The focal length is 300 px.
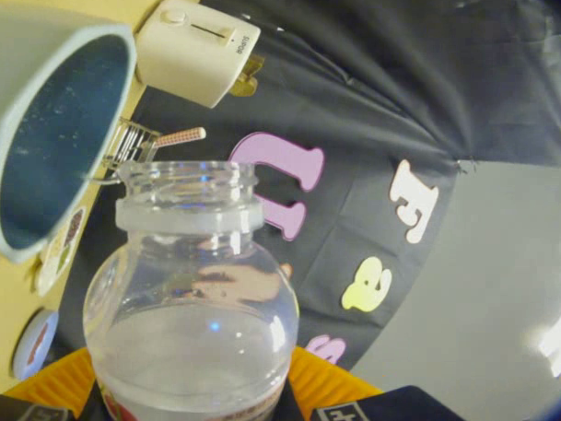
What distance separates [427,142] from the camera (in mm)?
1215

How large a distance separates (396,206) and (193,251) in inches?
47.54

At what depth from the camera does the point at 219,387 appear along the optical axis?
6.7cm

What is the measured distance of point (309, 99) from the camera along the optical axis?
3.056 feet

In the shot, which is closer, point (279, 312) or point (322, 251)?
point (279, 312)

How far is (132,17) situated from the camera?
0.848ft

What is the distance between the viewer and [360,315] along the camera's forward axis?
1.20 metres

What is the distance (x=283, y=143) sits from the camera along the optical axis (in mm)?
911

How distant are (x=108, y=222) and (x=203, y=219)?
2.516 feet

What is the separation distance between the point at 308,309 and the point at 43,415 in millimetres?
1082

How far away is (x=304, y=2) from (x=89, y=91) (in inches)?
33.87

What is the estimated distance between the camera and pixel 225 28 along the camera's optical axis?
0.34m

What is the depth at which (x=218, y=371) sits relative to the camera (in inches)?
2.71

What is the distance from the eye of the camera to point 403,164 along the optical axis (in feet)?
3.80

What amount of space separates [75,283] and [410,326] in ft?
4.84

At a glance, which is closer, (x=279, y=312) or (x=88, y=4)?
(x=279, y=312)

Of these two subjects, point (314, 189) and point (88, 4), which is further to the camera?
point (314, 189)

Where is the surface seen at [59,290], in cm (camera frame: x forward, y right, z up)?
(47.3, -43.9, -19.2)

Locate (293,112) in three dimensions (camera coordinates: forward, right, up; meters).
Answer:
(0.914, 0.055, 0.350)

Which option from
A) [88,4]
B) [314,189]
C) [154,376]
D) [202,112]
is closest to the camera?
[154,376]

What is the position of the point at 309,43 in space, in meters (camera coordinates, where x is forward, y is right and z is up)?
(0.854, 0.135, 0.619)

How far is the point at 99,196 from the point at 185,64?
522 mm

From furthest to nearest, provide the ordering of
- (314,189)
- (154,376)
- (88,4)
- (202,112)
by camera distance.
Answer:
1. (314,189)
2. (202,112)
3. (88,4)
4. (154,376)
